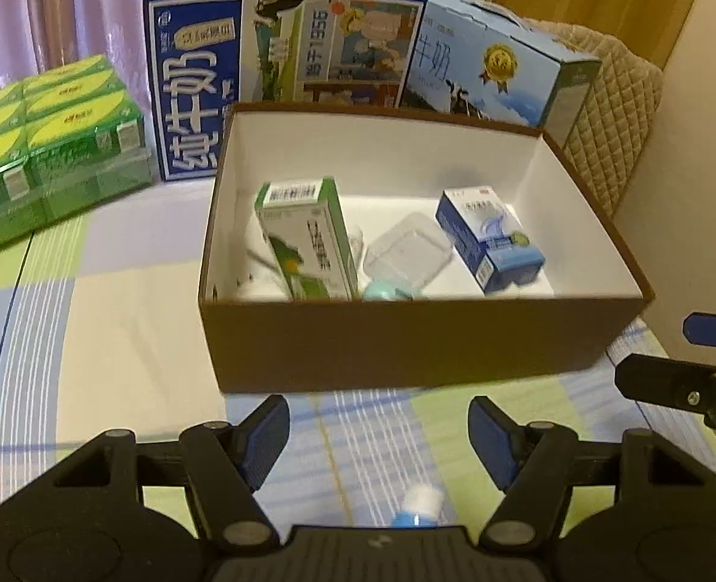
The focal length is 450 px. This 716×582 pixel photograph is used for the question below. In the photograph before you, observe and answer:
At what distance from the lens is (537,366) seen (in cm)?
37.0

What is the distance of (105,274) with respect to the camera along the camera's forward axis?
15.53 inches

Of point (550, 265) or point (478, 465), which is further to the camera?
point (550, 265)

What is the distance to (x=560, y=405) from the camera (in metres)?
0.373

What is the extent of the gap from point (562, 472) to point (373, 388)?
0.288 meters

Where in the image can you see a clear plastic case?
[406,255]

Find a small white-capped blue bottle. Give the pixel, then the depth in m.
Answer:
(419,506), 0.277 m

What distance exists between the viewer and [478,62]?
1.561 feet

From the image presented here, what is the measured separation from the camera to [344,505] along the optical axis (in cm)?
29.8

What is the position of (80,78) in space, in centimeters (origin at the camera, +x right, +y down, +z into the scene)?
(-36.3, -27.3, 45.4)

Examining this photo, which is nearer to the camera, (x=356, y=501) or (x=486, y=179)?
(x=356, y=501)

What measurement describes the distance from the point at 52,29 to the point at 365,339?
1356 mm

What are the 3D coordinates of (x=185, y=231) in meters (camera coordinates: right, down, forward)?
(-0.181, -0.062, 0.445)

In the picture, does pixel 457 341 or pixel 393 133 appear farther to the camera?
pixel 393 133

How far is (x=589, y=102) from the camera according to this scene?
691 mm

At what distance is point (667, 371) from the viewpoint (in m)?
0.142

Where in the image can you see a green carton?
[310,239]

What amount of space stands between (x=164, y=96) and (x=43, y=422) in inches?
12.97

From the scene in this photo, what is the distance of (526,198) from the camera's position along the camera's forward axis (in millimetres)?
515

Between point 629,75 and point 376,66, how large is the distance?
55.1 cm
